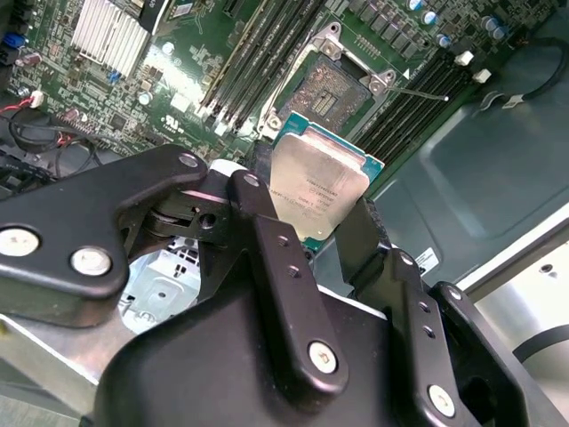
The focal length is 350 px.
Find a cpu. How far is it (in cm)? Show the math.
Location: (320, 183)
Edge pixels: (271, 159), (351, 207)
Size in the image = √((351 − 271)² + (207 − 159)²) = 93 px
Real size ≈ 4.1 cm
Distance from the camera = focal length × real size ÷ size in the image = 350 × 4.1 ÷ 93 = 15.4 cm
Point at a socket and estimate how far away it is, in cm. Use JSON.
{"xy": [332, 89], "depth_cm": 27.6}
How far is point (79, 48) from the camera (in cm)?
26.3
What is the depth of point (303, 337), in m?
0.06
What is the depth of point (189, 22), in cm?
25.4
